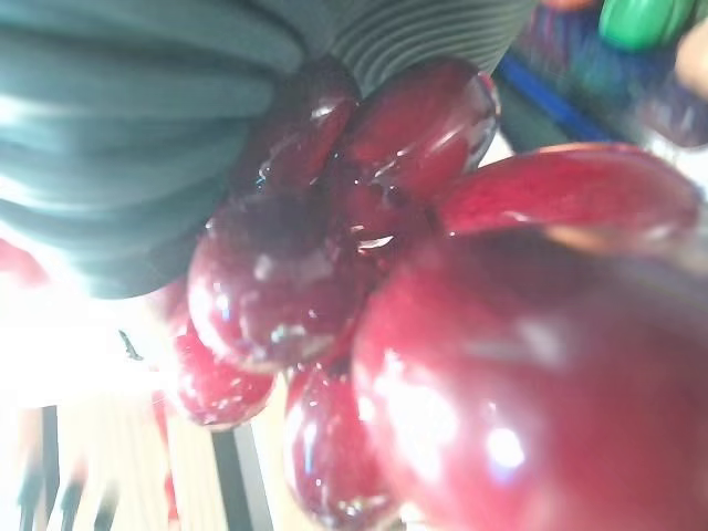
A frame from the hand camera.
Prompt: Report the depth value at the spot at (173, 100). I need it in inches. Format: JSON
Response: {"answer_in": 2.0}

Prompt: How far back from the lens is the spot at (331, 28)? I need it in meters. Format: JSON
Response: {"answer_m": 0.067}

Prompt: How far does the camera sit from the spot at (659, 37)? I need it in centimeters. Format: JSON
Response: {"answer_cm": 36.0}

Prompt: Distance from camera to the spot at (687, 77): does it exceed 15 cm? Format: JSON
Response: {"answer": true}

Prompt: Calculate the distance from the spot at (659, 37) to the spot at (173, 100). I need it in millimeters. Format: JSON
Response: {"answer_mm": 528}

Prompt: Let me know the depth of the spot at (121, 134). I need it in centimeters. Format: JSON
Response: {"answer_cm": 4.9}

